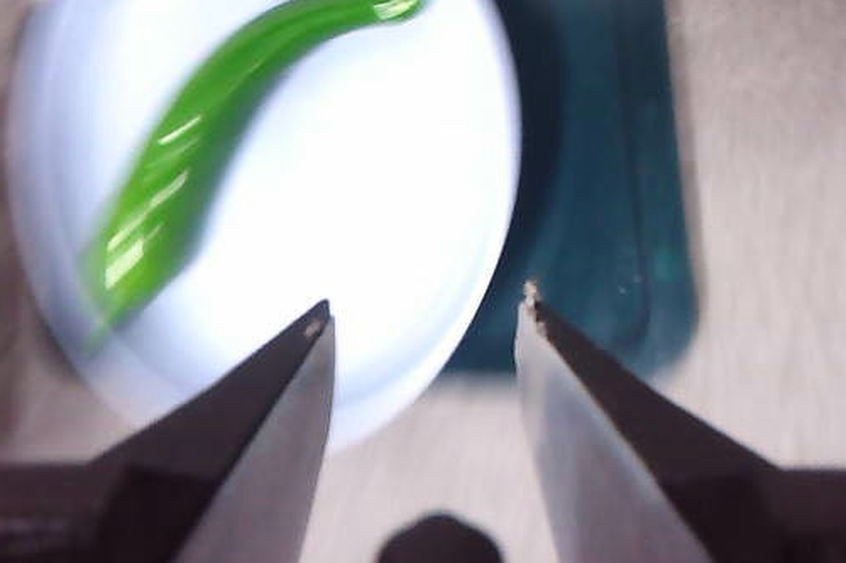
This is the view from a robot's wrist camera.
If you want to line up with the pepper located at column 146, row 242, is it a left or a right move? My answer: left.
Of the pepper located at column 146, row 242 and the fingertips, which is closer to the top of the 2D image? The pepper located at column 146, row 242 is closer to the top edge than the fingertips.
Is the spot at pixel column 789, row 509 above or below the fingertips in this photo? The spot at pixel column 789, row 509 appears below the fingertips in the photo.
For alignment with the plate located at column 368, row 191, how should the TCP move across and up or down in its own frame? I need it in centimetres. The gripper should go 2.1 cm left and 2.9 cm down.
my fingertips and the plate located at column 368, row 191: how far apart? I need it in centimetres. Approximately 14.2 cm.
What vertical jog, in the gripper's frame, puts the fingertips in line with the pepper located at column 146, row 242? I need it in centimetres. Move 4.9 cm down.
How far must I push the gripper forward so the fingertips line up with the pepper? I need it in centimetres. Approx. 13.9 cm.
